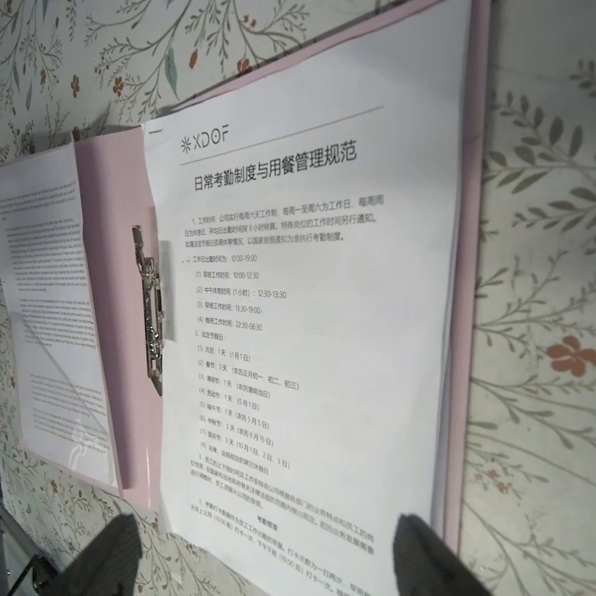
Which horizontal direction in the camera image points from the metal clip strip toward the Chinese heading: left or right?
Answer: right
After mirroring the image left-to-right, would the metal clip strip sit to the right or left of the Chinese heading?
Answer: right
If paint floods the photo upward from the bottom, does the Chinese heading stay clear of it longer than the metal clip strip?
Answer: yes
